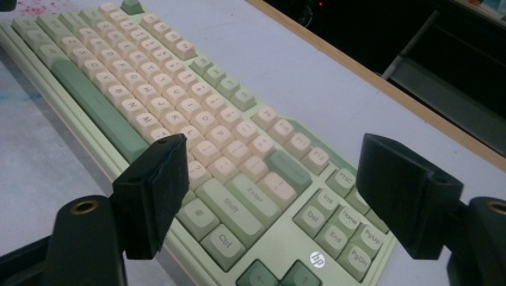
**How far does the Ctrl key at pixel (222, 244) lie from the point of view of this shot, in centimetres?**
The Ctrl key at pixel (222, 244) sits about 15.2 centimetres away.

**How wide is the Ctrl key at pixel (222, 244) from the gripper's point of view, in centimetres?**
2.1 centimetres, roughly.

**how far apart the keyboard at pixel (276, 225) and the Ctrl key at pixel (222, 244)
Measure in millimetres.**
~41 millimetres

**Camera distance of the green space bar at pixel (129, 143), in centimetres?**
18.0 centimetres, roughly.

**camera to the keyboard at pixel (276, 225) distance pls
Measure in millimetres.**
The keyboard at pixel (276, 225) sits about 175 millimetres away.

